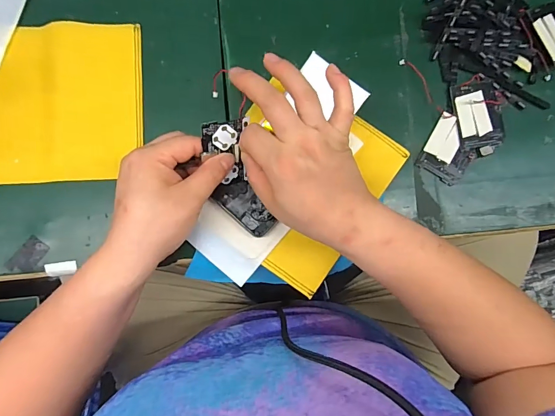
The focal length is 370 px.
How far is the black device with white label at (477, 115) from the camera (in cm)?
36.5
